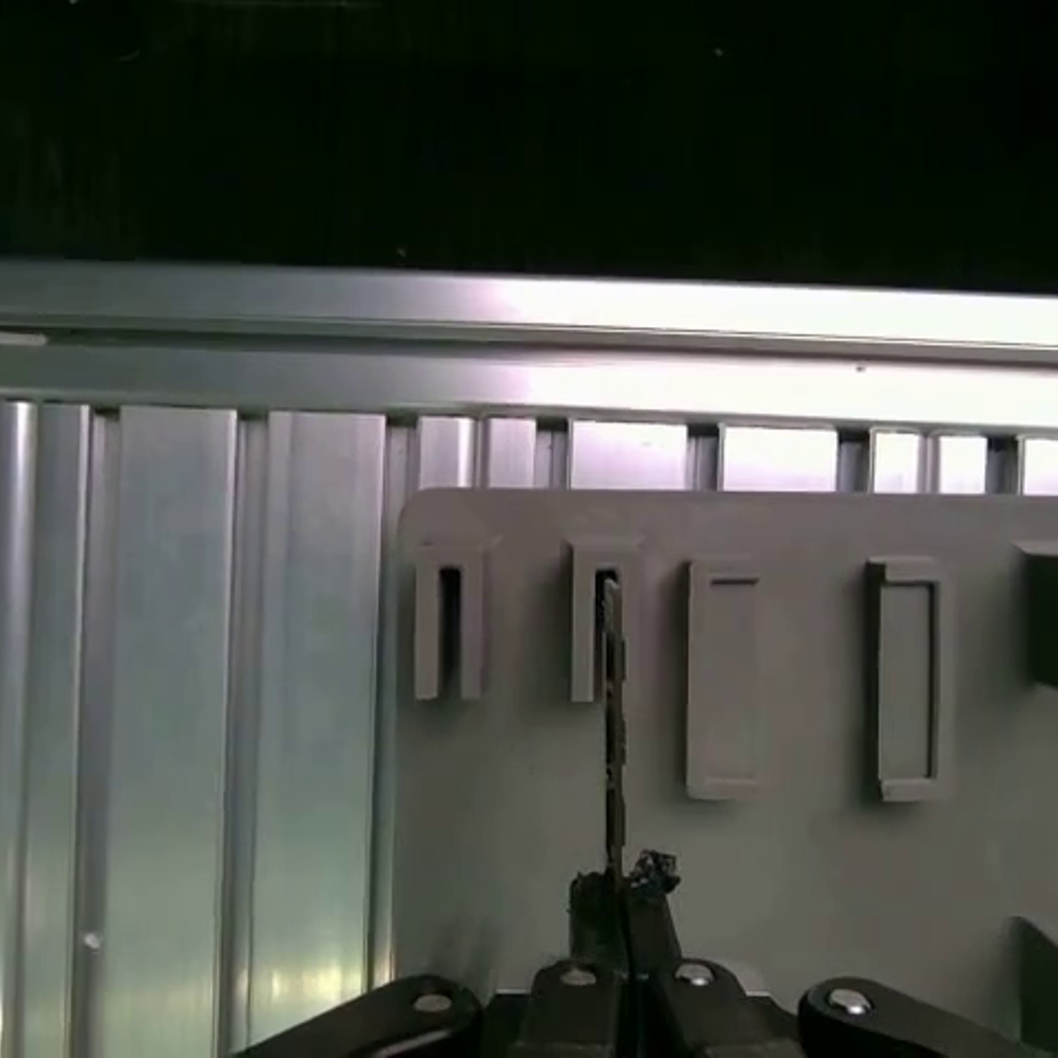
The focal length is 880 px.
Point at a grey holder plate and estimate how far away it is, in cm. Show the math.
Location: (857, 771)
Endpoints: (794, 1000), (802, 495)
Size in the image = √((802 − 794)² + (1000 − 495)²) = 505 px
True size ≈ 13.1 cm
Distance = focal length × true size / size in the image = 880 × 13.1 / 505 = 22.8 cm
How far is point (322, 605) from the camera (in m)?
0.230
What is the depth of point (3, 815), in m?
0.231
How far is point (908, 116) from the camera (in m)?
0.985
